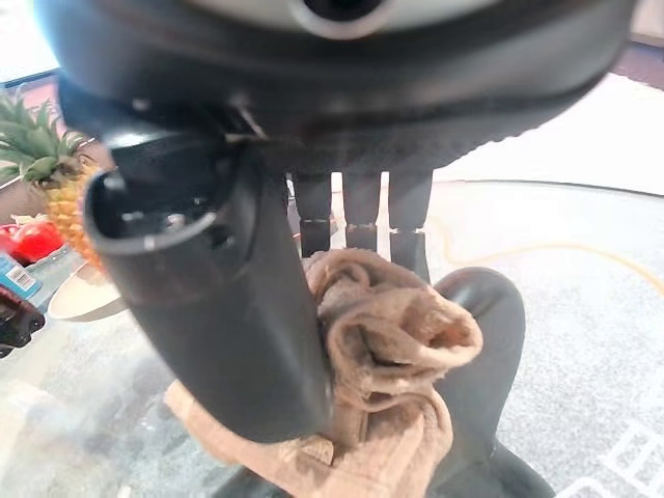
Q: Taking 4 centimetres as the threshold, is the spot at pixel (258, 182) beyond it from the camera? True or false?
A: true
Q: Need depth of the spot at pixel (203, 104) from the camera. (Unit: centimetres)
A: 5.3 centimetres
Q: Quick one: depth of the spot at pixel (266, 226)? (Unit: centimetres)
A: 6.4 centimetres
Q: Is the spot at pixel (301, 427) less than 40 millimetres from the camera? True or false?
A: false
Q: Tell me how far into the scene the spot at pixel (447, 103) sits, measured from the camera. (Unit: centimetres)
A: 5.3 centimetres
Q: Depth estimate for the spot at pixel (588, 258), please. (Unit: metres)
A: 0.593 metres
